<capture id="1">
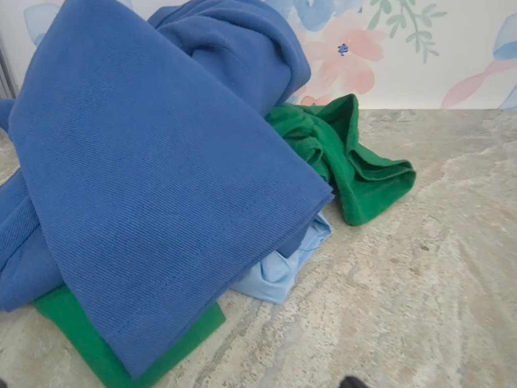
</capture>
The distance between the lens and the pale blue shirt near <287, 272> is 229mm.
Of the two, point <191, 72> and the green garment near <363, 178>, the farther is the green garment near <363, 178>.
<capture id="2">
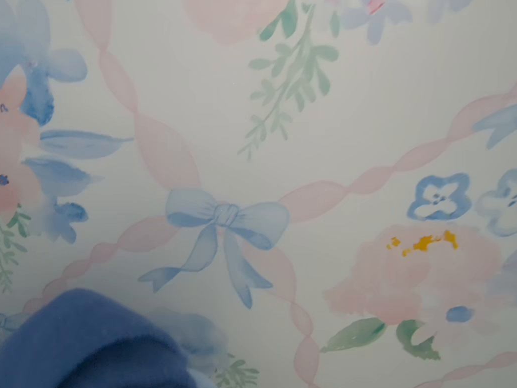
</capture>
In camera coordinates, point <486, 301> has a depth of 492mm.
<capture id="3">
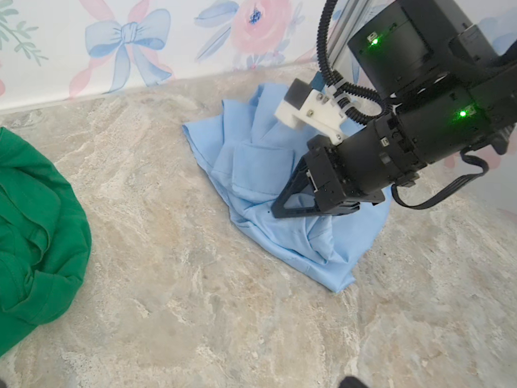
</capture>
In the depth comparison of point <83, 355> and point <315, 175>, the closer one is point <83, 355>.
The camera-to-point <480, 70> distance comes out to 285mm.
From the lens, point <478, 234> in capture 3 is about 600mm away.
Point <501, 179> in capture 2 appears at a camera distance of 419mm.
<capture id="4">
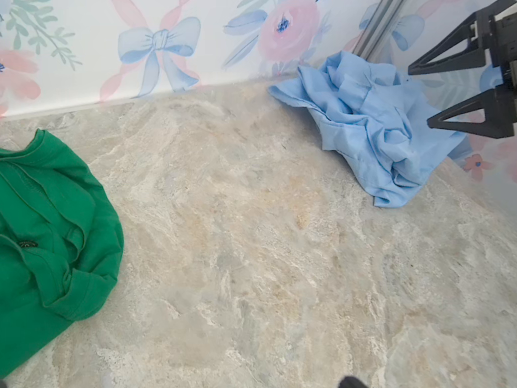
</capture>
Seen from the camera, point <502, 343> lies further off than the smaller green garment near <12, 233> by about 201mm.
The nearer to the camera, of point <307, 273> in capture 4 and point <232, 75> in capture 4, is point <307, 273> in capture 4.
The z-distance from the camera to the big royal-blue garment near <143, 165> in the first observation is 186mm.
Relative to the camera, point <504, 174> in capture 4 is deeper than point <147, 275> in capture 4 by 388mm.
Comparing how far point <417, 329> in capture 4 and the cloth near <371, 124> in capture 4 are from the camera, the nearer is point <417, 329> in capture 4.
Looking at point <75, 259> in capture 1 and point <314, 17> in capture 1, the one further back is point <314, 17> in capture 1.
